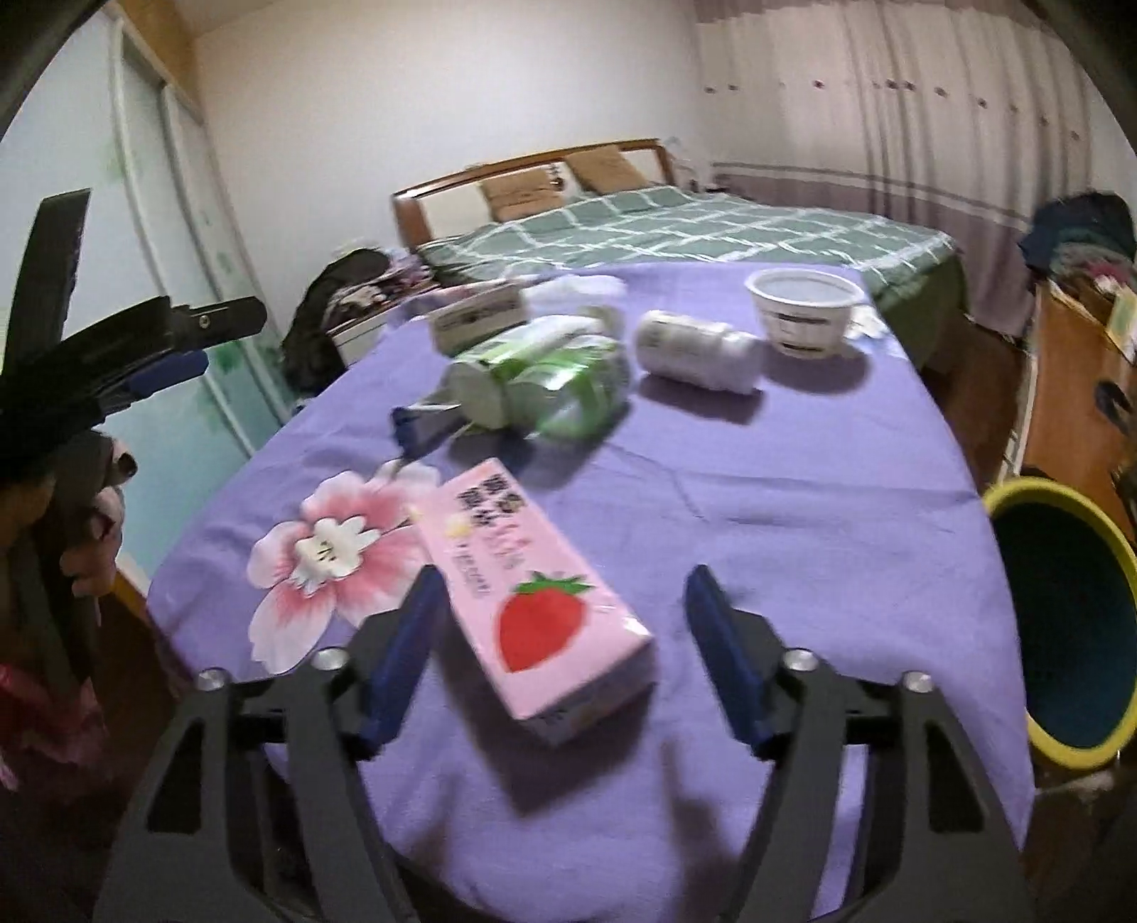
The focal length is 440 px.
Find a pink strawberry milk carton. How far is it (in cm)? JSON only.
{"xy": [534, 597], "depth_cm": 14.3}
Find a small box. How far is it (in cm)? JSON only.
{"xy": [480, 317], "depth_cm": 30.2}
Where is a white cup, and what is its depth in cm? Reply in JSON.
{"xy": [807, 313], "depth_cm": 25.8}
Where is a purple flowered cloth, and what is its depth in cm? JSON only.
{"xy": [818, 526], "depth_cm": 18.0}
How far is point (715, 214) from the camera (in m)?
1.823
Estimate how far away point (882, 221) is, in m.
1.411
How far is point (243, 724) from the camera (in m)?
0.054
